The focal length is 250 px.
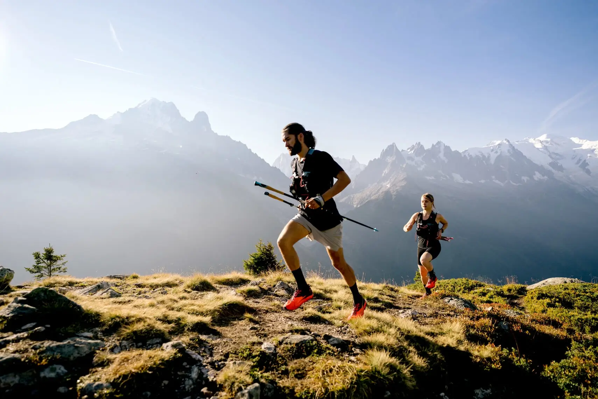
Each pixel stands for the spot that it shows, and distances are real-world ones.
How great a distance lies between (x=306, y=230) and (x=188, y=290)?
4376 millimetres

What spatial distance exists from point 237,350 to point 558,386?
5036 millimetres

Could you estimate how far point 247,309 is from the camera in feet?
18.8

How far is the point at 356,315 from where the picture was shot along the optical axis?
5324 mm

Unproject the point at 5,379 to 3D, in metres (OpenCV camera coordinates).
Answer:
(-2.86, 1.75, 2.44)

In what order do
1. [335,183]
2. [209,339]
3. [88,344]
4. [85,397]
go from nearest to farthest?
[85,397]
[88,344]
[209,339]
[335,183]

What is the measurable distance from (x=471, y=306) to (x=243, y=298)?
669cm

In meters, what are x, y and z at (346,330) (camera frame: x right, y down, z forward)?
(0.91, 2.50, 4.80)

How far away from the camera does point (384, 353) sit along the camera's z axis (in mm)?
3525

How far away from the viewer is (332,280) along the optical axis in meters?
9.93

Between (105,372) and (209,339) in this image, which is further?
(209,339)

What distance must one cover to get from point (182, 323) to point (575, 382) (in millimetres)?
6490

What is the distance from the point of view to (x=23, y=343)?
3.04 m

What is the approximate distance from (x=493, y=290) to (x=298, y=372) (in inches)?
491

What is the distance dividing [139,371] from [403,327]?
14.5ft

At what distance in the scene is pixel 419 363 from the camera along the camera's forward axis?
146 inches

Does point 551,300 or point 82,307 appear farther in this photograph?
point 551,300

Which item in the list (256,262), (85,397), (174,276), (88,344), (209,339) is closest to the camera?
(85,397)

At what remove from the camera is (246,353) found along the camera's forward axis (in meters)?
3.60

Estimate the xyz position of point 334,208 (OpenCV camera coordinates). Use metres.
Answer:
(0.74, 0.18, 5.22)

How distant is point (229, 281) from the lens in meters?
8.89

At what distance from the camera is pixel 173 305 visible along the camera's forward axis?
5328 millimetres
